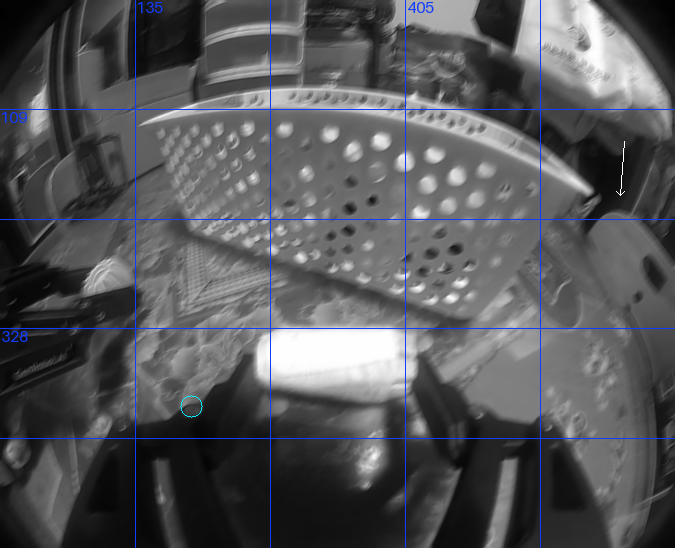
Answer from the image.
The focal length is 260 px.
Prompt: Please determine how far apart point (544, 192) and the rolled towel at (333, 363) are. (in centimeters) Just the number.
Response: 12.0

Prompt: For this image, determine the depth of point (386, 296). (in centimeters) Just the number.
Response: 18.8

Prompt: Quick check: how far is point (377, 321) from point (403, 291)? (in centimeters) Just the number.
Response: 2.7

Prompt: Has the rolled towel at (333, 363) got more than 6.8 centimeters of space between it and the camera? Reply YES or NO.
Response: YES.

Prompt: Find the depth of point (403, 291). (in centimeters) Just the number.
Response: 16.3

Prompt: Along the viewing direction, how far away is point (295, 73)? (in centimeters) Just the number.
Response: 42.1

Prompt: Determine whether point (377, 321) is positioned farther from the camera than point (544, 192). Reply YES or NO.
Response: YES.

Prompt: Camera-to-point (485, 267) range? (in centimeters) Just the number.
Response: 12.4

